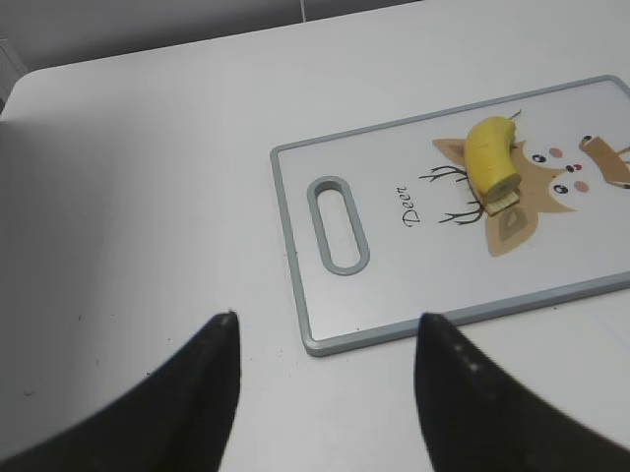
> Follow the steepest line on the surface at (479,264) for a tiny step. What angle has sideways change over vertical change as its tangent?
90 degrees.
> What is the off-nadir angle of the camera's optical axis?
37 degrees.
